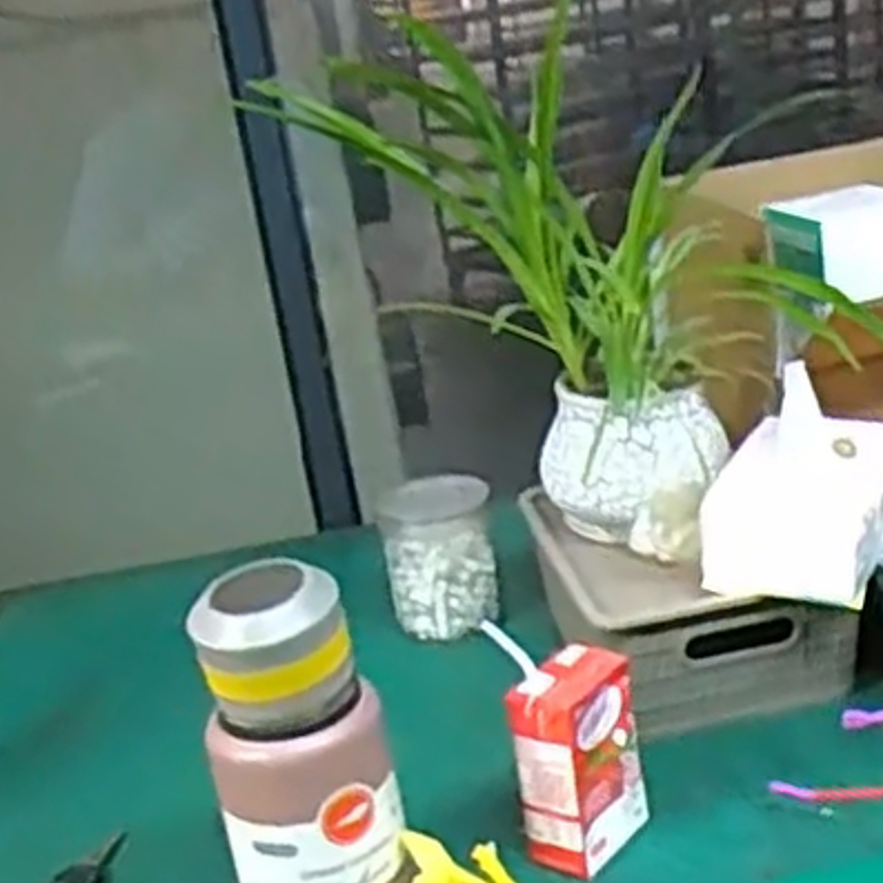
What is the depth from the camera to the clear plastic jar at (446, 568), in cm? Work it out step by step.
Edge pixels: (438, 474), (438, 642)
Physical size across the view: about 12.5 cm
Size in pixels = 642 - 474 = 168 px
Focal length: about 1430 px
Depth = focal length * physical size / size in pixels = 1430 * 12.5 / 168 = 106.4 cm
